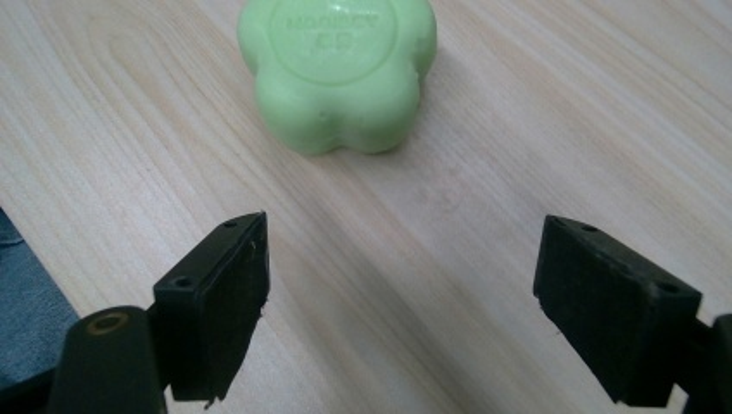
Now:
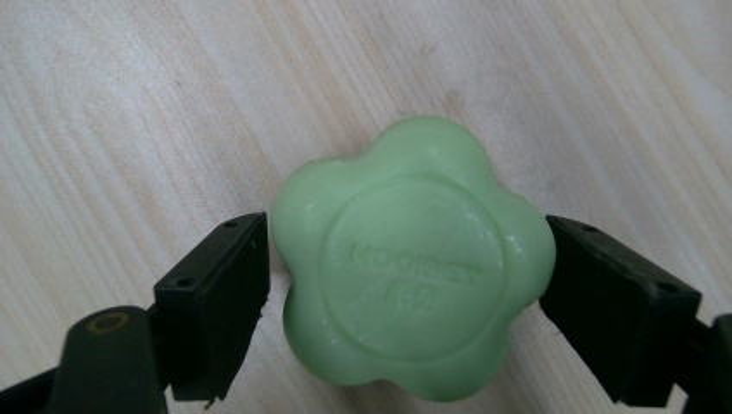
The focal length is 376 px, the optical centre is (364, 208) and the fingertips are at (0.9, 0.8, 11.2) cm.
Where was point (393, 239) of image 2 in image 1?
[314, 9]
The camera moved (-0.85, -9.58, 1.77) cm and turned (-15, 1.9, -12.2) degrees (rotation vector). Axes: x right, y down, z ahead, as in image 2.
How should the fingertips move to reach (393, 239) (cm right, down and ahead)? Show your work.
Same point in image 1: (314, 9)
Lens distortion: small
Without the rotation = (314, 9) rotated by (15, -1.9, 12.2) degrees = (354, -151)
Shift in y = -151 - 239 = -390 px
Pixels from centre = -151 - 208 = -359 px
Depth = (focal length × move down - pixels from centre × move ahead) / shift = (376 × (-9.58) - (-359) × 1.77) / (-390) = (-3602.08 - (-635.43)) / (-390) = -2966.65 / (-390) = 7.6 cm
Right of the camera = (x - centre x) × depth / focal length = (393 - 364) × 7.6 / 376 = 0.6 cm
Down from the camera = (y - centre y) × depth / focal length = (239 - 208) × 7.6 / 376 = 0.6 cm
From the fingertips = (right, down, depth) - fingertips = (0.6, 0.6, 7.6) - (0.9, 0.8, 11.2) = (-0.3, -0.2, -3.6) cm
Between the fingers? maybe
